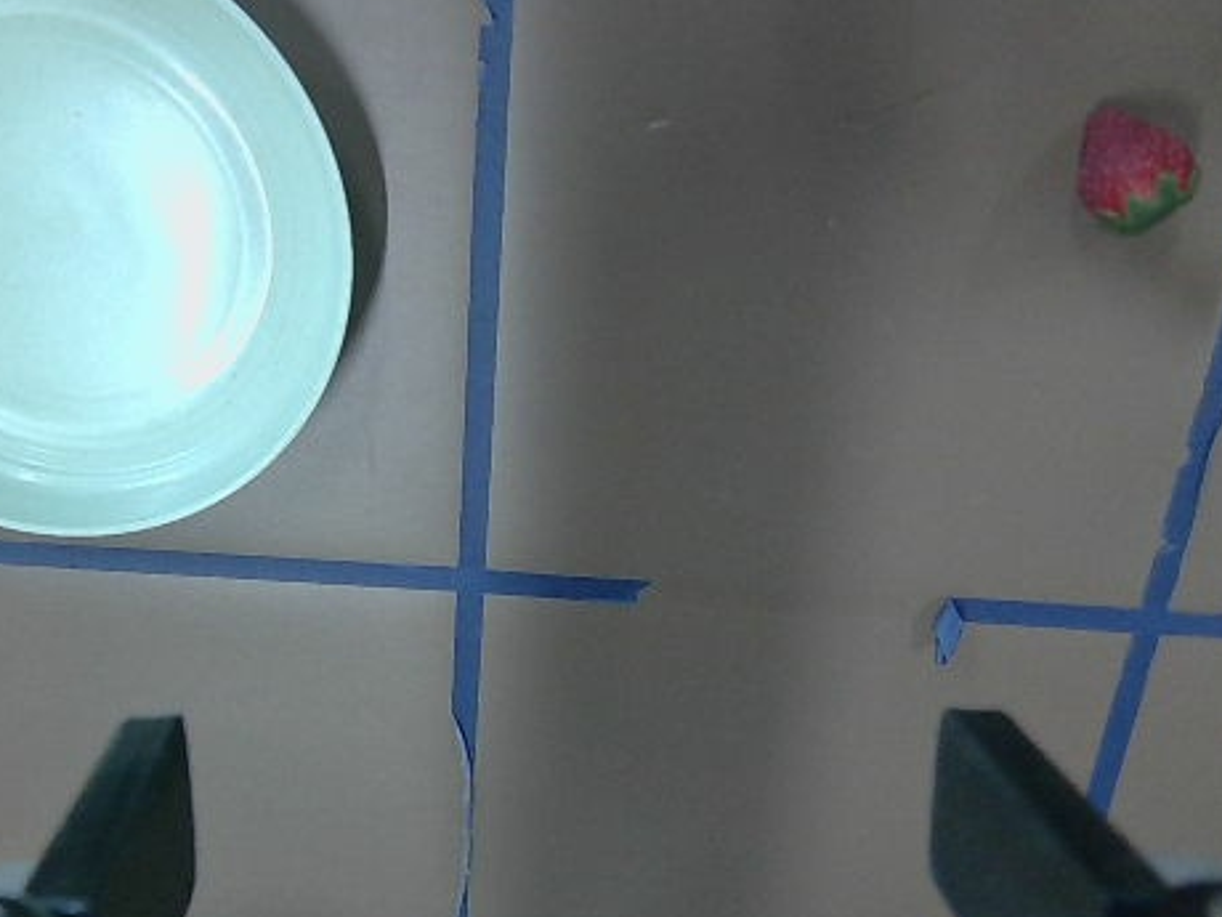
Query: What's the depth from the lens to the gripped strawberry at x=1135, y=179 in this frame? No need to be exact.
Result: ~35 cm
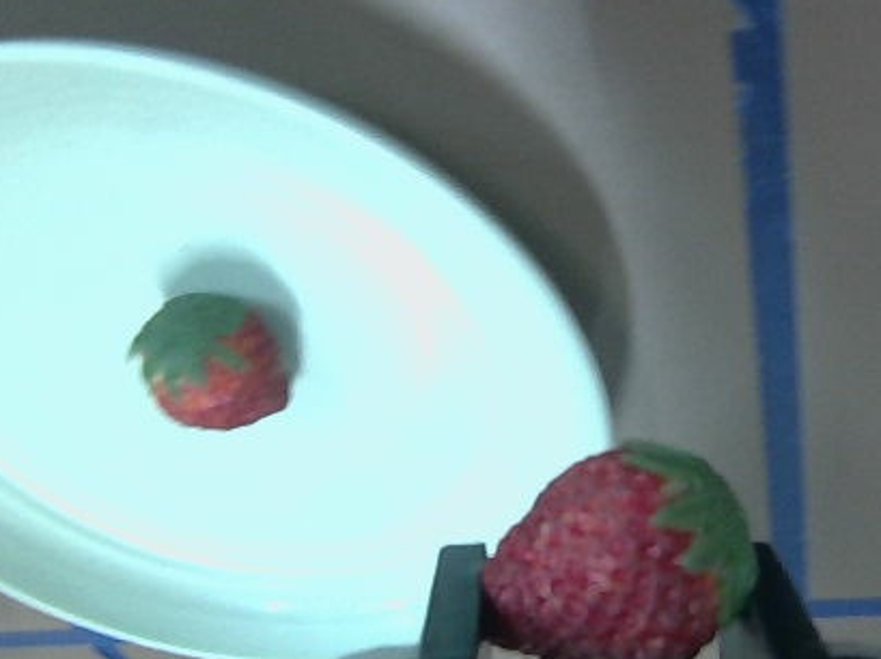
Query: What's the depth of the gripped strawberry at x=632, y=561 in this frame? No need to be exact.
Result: ~13 cm
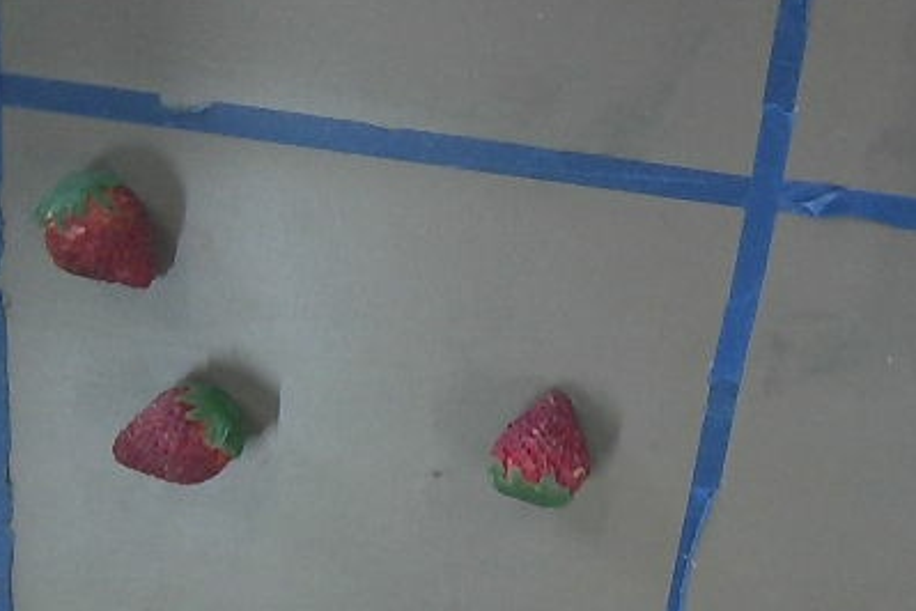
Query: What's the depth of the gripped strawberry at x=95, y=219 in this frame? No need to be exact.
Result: ~31 cm
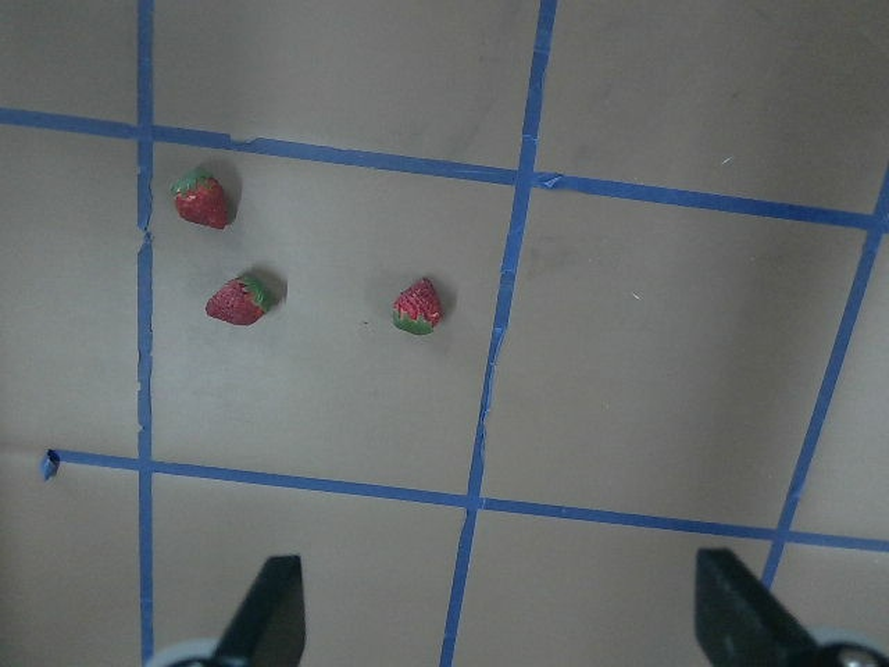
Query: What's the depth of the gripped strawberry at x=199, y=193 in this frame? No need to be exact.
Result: ~39 cm
